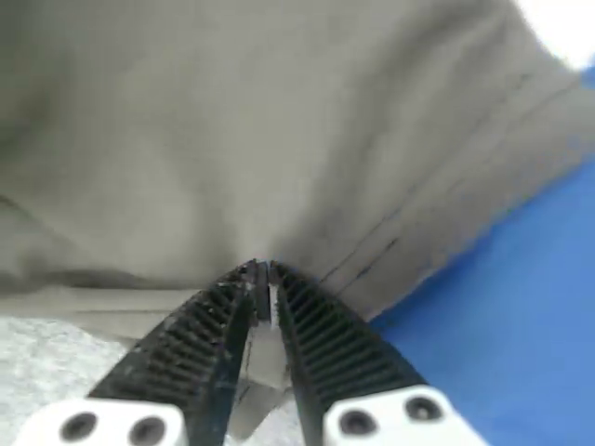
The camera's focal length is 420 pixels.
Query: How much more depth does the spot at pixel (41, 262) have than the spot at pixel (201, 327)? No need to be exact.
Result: 4 cm
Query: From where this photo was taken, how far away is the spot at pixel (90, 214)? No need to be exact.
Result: 14 cm
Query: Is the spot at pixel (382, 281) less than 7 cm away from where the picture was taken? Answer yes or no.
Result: no
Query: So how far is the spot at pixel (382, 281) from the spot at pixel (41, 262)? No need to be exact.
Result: 12 cm
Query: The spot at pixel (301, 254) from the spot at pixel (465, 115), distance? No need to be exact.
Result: 6 cm
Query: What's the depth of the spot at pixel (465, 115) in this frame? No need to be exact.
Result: 12 cm
